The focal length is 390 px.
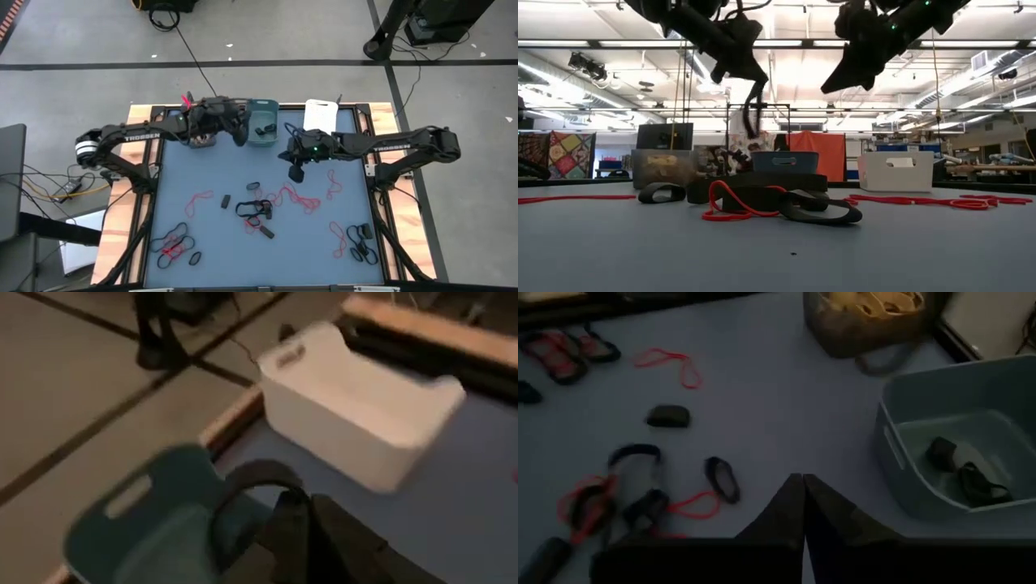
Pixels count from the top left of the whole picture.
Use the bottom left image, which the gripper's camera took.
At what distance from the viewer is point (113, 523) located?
0.319 meters

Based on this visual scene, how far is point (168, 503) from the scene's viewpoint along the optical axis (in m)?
0.365

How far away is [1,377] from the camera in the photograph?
1989 mm

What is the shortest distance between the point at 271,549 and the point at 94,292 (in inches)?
117.50

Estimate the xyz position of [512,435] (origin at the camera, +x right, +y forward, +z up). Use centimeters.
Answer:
(31.6, 46.6, 0.3)

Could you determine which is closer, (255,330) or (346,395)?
(346,395)

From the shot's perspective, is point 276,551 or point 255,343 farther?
point 255,343

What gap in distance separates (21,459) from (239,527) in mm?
1563

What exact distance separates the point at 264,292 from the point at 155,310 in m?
0.955

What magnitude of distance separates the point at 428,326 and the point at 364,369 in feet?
0.811

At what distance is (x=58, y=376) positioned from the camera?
1996 millimetres

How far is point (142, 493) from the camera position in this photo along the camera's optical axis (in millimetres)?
337

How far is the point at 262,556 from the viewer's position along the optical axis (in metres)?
0.069

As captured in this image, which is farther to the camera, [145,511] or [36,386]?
[36,386]

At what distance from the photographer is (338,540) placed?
0.251ft

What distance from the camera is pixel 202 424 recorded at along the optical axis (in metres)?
1.736

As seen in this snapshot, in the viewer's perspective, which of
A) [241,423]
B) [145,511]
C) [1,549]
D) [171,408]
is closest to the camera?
[145,511]

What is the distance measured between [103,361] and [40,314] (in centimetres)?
72.9

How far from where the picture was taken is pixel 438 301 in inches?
98.06

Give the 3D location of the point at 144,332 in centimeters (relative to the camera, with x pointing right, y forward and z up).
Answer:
(-59.1, 205.0, 54.7)

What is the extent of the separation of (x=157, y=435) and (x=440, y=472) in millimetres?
1422

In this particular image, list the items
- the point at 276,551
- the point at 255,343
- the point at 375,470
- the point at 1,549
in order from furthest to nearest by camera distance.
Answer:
1. the point at 255,343
2. the point at 1,549
3. the point at 375,470
4. the point at 276,551

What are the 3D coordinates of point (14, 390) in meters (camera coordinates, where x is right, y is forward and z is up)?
(-1.181, 1.917, 0.225)
